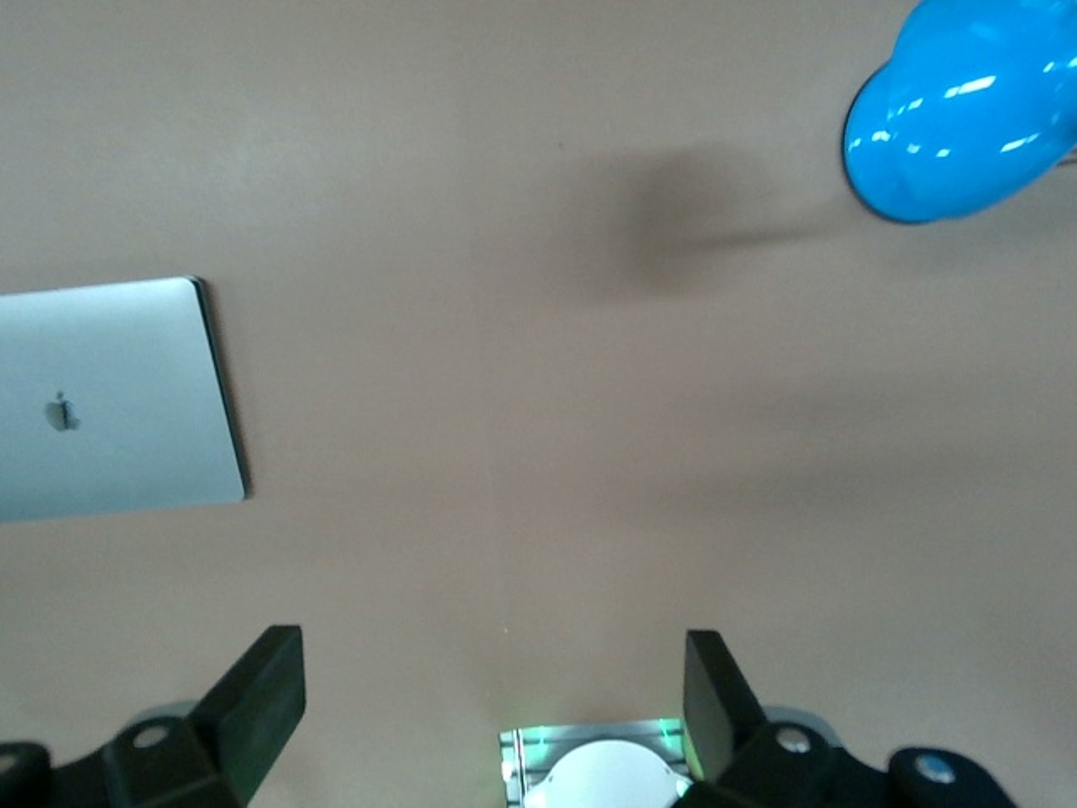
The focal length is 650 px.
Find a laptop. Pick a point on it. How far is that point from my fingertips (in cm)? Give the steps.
Where the fingertips would meet: pixel (499, 643), depth ~ 16.4 cm
Laptop: pixel (113, 408), depth ~ 59.5 cm
Forward = object depth - fingertip depth = 59.5 - 16.4 = 43.1 cm
Right of the fingertips ~ -38.5 cm
Down from the fingertips ~ -5.8 cm
Total distance = sqrt(forward**2 + right**2 + down**2) = sqrt(43.1**2 + (-38.5)**2 + (-5.8)**2) = 58.1 cm
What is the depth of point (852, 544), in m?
0.644
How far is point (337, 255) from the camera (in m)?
0.573
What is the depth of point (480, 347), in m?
0.593
